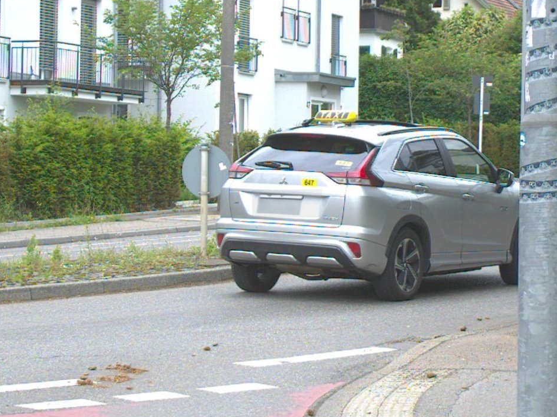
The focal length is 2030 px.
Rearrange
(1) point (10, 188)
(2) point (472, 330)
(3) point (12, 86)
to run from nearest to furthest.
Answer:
1. (2) point (472, 330)
2. (1) point (10, 188)
3. (3) point (12, 86)

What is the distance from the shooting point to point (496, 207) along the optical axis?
2014 cm

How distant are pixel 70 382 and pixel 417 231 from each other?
670 centimetres

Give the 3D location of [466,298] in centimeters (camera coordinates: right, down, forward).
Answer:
(182, 86, 1972)

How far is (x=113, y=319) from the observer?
55.0 ft

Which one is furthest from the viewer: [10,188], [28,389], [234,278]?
[10,188]

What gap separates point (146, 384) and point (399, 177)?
615 centimetres

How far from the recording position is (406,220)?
18587 millimetres

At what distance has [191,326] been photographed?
1645 cm

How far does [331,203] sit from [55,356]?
462cm

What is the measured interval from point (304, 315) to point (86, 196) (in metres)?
19.8

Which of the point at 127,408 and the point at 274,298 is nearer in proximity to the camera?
the point at 127,408

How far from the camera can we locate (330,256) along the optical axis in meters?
17.9

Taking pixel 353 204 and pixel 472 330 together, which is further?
pixel 353 204

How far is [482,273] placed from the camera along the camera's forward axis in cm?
2046

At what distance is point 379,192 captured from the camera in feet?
59.9

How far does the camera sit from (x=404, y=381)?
13.1m

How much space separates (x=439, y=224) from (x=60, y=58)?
32510 mm

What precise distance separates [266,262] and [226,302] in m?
0.80

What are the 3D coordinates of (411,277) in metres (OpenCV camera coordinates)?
(1.23, 0.63, 18.77)

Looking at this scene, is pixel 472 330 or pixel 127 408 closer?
pixel 127 408

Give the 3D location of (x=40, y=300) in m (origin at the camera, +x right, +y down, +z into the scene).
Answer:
(-2.15, 0.82, 18.28)

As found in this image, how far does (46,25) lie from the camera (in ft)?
163
